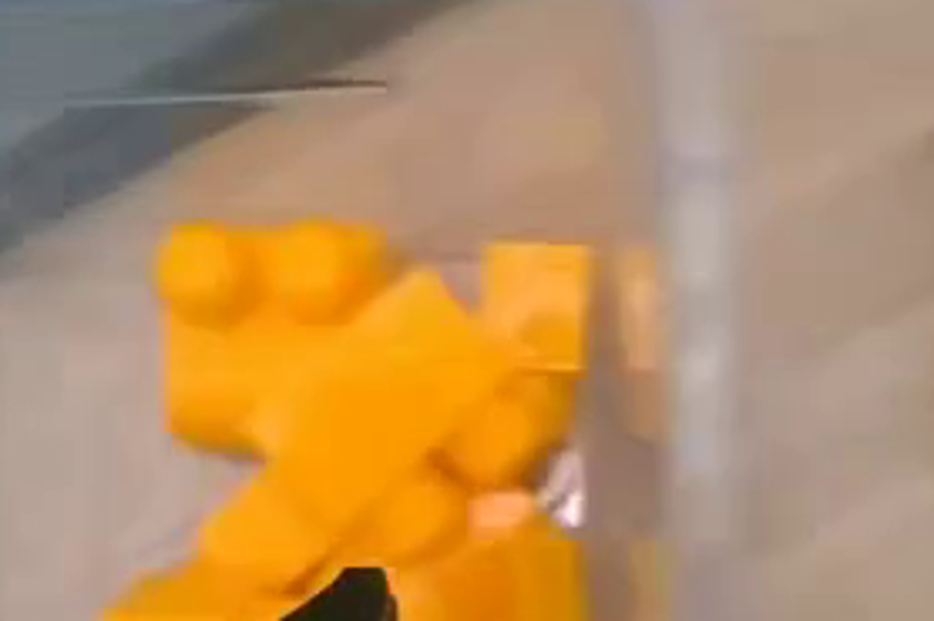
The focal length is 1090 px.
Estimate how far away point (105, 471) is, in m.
0.36
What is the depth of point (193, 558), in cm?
31.7
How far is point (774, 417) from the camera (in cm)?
33.9
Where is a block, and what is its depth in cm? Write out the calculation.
Pixel: (535, 273)
Edge pixels: (527, 356), (539, 242)
Apparent size = √((539 − 527)² + (356 − 242)²) = 115 px
Physical size ≈ 3.4 cm
Distance = focal length × physical size ÷ apparent size = 1090 × 3.4 ÷ 115 = 32.2 cm
